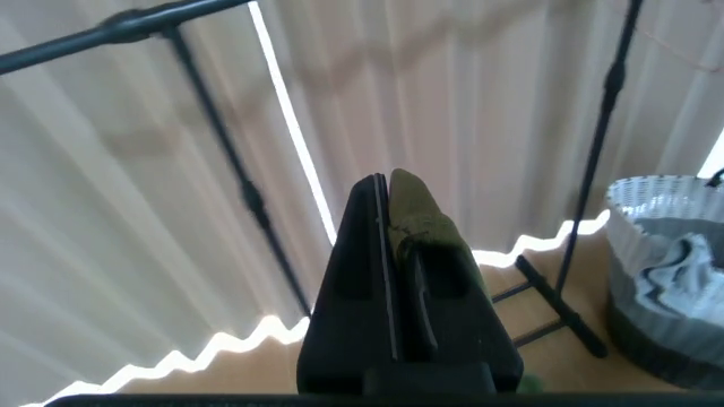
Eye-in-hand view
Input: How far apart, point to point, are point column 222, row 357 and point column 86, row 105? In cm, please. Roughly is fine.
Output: About 93 cm.
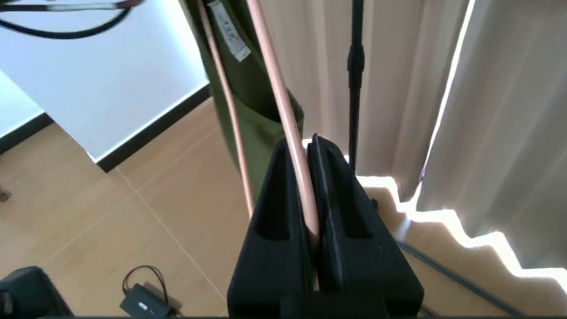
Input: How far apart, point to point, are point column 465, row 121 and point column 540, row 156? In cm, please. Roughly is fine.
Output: About 18 cm.
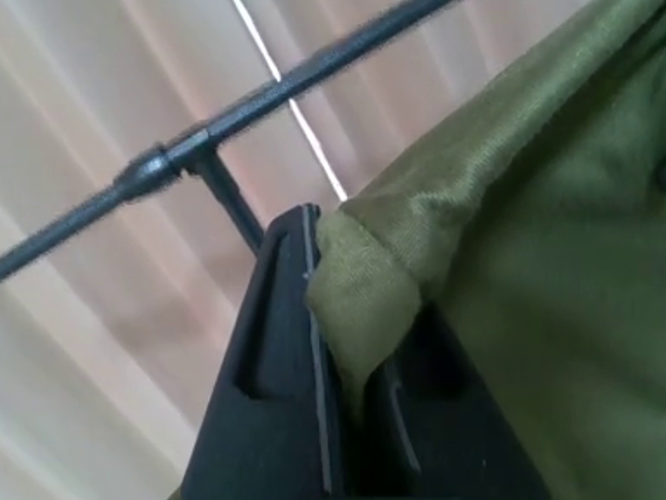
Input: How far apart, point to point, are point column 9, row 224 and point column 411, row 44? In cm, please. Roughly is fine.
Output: About 53 cm.
